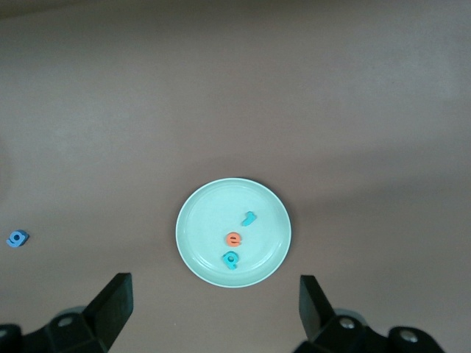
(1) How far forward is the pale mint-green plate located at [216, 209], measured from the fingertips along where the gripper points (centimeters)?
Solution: approximately 33.6 cm
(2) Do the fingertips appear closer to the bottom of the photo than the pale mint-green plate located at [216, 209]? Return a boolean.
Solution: true
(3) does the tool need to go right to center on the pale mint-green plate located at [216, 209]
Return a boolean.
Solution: false
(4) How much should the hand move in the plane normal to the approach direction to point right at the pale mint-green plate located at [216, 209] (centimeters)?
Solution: left by 2.2 cm, then down by 3.5 cm
